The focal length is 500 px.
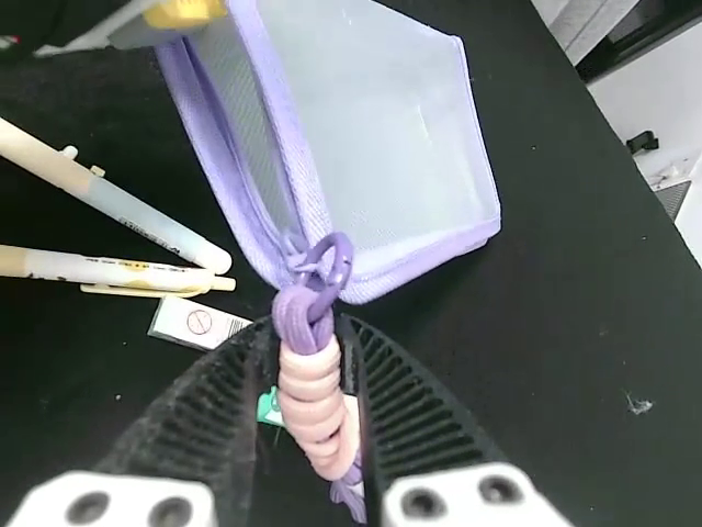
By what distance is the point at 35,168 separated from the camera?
0.193 meters

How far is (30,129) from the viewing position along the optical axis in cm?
19.8

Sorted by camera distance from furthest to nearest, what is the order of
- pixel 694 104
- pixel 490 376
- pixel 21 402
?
pixel 694 104, pixel 490 376, pixel 21 402

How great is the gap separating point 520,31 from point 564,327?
21.3cm

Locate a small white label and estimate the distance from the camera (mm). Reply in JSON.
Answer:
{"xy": [199, 323], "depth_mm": 208}

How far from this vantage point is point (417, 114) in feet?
0.925

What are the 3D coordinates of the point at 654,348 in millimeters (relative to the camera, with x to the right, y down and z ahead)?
(210, 64, 340)

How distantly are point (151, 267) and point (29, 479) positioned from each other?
0.276ft

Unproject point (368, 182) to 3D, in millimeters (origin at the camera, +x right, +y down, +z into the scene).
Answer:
(11, -35, 245)

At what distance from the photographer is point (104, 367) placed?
190 millimetres

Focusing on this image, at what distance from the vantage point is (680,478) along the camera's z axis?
32.0 centimetres

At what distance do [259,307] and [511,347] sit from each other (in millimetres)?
149

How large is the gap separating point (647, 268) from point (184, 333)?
1.060 feet

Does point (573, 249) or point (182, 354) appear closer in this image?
point (182, 354)

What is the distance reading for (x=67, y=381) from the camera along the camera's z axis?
0.183 m

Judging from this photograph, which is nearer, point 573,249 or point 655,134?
point 573,249

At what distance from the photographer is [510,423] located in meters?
0.270

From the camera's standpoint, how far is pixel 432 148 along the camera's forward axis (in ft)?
0.929
